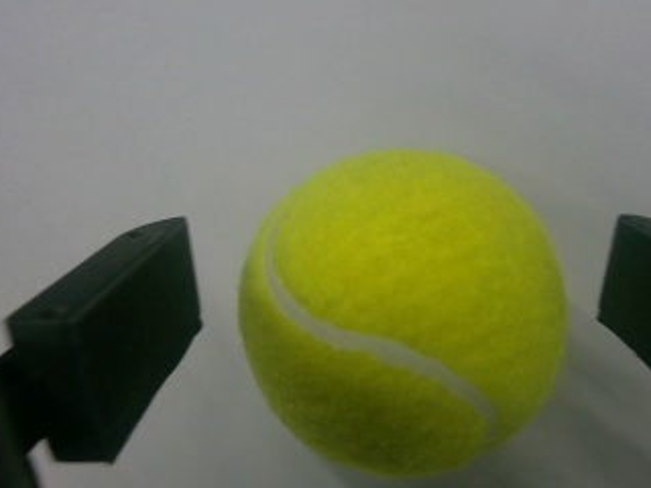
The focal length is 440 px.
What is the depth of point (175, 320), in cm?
8.2
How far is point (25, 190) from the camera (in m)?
0.173
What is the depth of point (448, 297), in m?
0.065
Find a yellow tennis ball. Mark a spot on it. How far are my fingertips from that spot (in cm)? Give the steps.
Where the fingertips would meet: at (402, 277), depth ≈ 11.2 cm
Yellow tennis ball: at (403, 314), depth ≈ 6.5 cm
Forward = object depth - fingertip depth = 6.5 - 11.2 = -4.7 cm
Right of the fingertips ≈ -0.4 cm
Down from the fingertips ≈ 0.2 cm
Distance = sqrt(forward^2 + right^2 + down^2) = sqrt((-4.7)^2 + (-0.4)^2 + 0.2^2) = 4.7 cm
